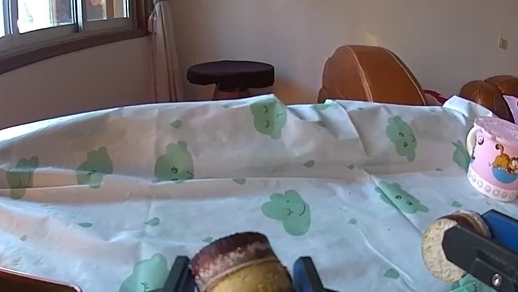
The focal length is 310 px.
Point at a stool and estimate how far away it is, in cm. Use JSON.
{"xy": [230, 76], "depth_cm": 187.6}
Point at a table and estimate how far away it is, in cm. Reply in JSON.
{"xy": [201, 195], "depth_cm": 30.3}
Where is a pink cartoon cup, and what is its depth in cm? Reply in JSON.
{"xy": [501, 159], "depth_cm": 27.6}
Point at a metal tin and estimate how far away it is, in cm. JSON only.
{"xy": [13, 284], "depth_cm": 14.9}
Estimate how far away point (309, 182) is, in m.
0.327
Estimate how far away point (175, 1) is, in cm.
212.9
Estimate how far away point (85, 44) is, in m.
1.410
